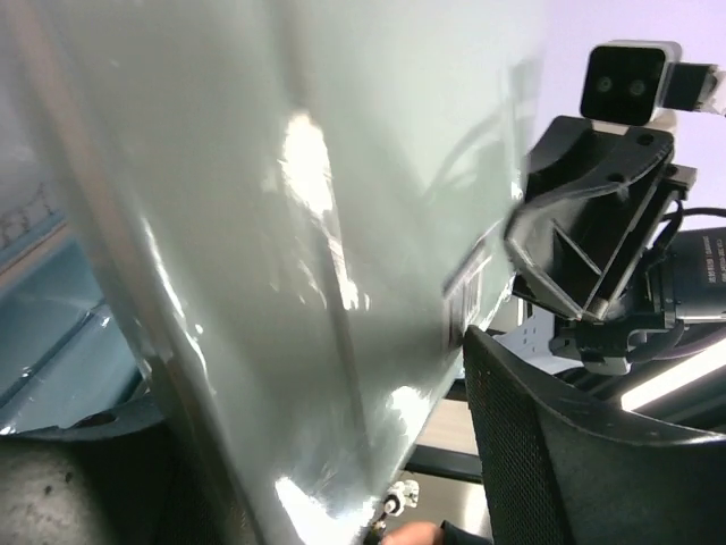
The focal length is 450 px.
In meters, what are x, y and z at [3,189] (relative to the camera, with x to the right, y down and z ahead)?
(-0.083, -0.019, 0.100)

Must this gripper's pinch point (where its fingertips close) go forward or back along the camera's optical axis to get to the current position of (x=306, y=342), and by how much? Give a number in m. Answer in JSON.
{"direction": "back", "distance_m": 0.054}

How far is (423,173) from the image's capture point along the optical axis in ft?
0.403

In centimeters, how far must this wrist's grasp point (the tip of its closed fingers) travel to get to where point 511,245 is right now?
7.0

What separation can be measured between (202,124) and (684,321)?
0.325 metres

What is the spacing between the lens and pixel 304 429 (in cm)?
9.9

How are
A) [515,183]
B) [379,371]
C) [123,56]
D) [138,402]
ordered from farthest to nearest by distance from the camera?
[515,183]
[379,371]
[138,402]
[123,56]

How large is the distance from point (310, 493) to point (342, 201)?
68mm

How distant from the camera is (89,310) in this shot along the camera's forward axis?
123mm

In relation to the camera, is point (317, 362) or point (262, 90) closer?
point (262, 90)

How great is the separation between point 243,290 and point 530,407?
5.5 centimetres

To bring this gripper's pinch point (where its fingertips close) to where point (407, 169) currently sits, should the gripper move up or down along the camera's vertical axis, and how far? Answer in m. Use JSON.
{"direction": "up", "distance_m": 0.046}

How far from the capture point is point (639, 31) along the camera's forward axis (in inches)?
18.96

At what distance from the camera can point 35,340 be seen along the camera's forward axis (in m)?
0.104

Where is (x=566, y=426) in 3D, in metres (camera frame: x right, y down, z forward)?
(0.030, 0.023, 0.067)

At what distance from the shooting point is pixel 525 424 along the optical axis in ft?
0.265

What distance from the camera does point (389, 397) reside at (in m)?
0.128

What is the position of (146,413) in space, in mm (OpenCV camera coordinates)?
(-38, 24, 76)

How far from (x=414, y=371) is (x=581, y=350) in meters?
0.255

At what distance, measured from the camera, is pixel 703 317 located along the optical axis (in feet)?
0.891

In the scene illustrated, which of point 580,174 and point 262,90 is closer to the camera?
point 262,90

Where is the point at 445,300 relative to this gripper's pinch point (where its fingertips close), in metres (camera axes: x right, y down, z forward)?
(0.027, -0.010, 0.000)

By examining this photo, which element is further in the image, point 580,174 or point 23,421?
point 580,174

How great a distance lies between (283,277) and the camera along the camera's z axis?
86 mm

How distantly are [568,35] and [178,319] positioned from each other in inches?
22.49

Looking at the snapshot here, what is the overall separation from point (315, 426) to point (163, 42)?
80 mm

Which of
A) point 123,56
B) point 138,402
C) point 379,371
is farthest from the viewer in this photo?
point 379,371
